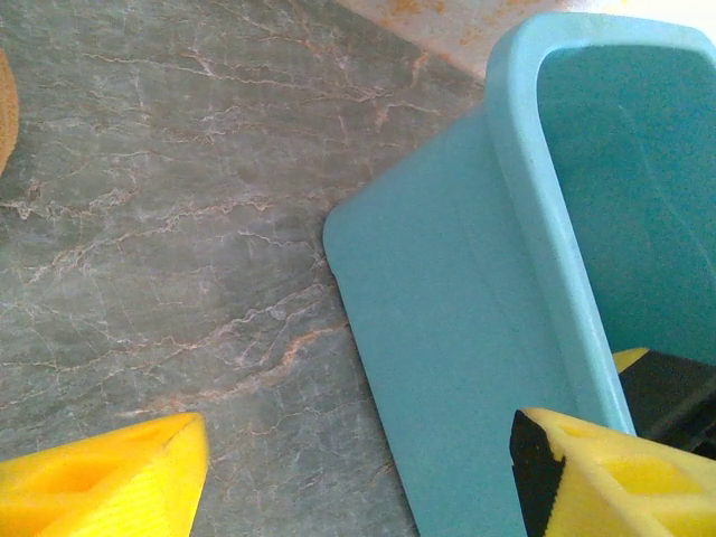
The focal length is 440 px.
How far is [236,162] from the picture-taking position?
282 mm

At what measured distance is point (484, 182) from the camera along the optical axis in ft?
0.585

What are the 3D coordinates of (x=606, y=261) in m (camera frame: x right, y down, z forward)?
(0.197, -0.006, 0.339)

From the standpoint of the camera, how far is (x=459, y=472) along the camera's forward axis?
0.241m

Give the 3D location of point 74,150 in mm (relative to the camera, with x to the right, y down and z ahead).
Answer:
(-149, -64, 233)

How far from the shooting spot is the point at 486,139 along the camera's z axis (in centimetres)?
17.5

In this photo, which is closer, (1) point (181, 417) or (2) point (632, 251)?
(1) point (181, 417)

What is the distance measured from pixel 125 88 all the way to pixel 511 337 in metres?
0.248

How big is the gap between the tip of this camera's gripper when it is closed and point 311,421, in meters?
0.200

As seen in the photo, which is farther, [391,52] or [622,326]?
[391,52]

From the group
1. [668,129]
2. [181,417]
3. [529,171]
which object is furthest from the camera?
[668,129]

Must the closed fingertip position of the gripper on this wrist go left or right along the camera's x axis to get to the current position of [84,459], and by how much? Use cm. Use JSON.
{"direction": "left", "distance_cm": 4.5}

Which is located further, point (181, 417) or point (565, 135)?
point (565, 135)

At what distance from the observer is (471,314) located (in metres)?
0.201

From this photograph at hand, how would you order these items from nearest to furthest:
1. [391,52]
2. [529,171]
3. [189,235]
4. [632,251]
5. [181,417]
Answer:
[181,417]
[529,171]
[189,235]
[632,251]
[391,52]

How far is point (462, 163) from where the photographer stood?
18.8 centimetres

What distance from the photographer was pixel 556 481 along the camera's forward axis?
0.073m

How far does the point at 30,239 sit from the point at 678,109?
0.374 meters

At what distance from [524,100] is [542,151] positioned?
0.018 m

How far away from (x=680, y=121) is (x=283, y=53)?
10.44 inches

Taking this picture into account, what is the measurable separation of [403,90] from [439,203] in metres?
0.206

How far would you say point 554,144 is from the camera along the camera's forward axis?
0.307 meters

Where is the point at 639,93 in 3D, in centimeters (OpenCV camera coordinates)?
(17.4, -10.7, 26.5)

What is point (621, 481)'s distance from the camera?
0.070 m

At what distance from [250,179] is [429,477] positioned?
0.715 feet

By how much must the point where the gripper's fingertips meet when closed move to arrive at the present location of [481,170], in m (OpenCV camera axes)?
(0.052, -0.075, 0.086)

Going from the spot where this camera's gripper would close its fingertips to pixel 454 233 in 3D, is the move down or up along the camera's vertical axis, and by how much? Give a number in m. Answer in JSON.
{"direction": "up", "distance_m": 0.051}
